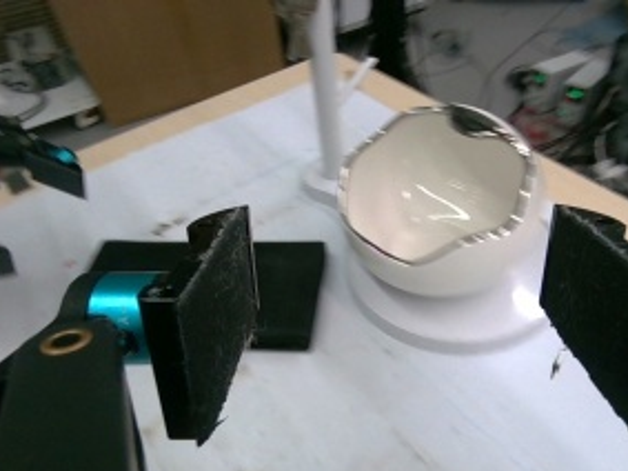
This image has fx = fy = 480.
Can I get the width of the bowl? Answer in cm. Close to 12.5 centimeters.
